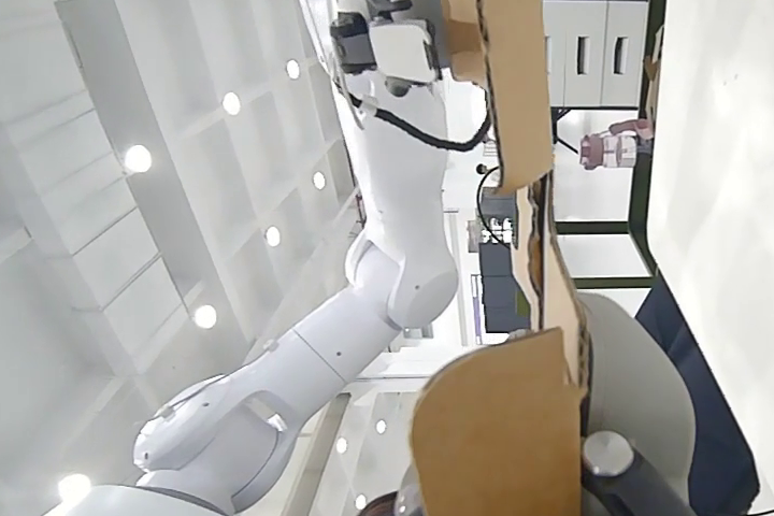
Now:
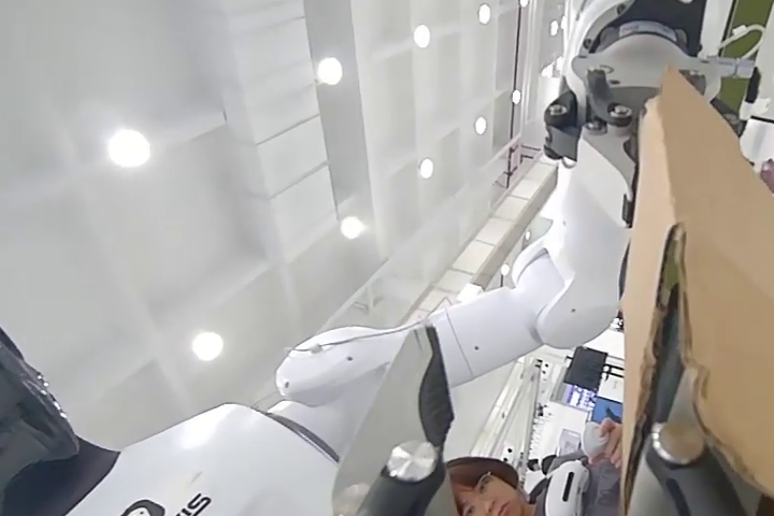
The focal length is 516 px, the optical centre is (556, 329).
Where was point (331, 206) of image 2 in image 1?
[176, 301]
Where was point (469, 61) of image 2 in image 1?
[290, 120]
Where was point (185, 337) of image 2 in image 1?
[44, 486]
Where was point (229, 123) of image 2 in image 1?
[35, 239]
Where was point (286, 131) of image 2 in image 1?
[103, 234]
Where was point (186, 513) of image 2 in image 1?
out of view
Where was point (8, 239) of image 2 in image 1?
out of view
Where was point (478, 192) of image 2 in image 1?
[335, 248]
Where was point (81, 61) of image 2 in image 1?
out of view
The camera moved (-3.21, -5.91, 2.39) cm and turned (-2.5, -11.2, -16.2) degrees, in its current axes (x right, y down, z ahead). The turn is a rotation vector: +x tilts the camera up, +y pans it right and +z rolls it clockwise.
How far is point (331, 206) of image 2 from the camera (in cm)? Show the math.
Same point in image 1: (176, 301)
Lens distortion: small
Corrected for the turn = (176, 301) rotated by (2.5, 11.2, 16.2) degrees = (333, 202)
Parallax in y = 202 − 206 = -4 px, too small to triangulate
Depth ≈ 523.5 cm
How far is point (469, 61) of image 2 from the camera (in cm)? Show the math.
Same point in image 1: (290, 120)
Lens distortion: small
Corrected for the turn = (290, 120) rotated by (2.5, 11.2, 16.2) degrees = (469, 58)
Parallax in y = 58 − 61 = -3 px, too small to triangulate
Depth ≈ 634.2 cm
